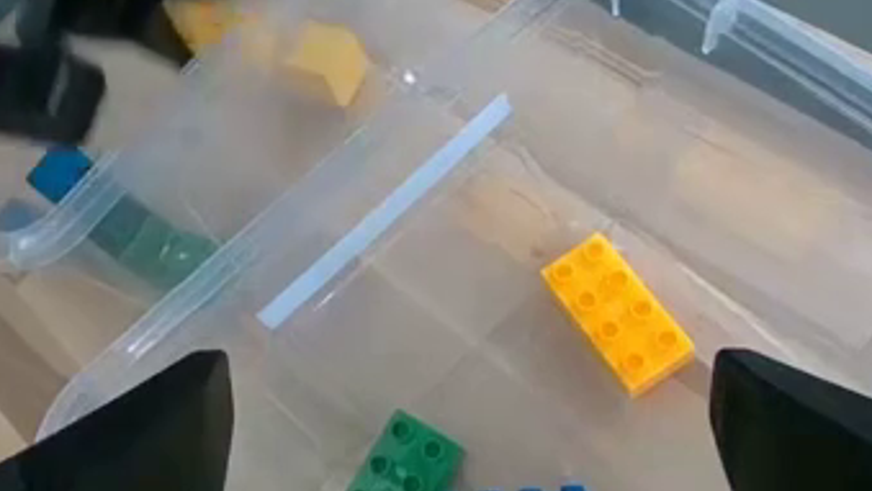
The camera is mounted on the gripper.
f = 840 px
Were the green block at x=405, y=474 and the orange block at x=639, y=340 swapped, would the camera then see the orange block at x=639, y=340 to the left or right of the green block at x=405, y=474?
Left

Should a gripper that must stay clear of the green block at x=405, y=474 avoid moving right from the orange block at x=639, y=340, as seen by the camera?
No

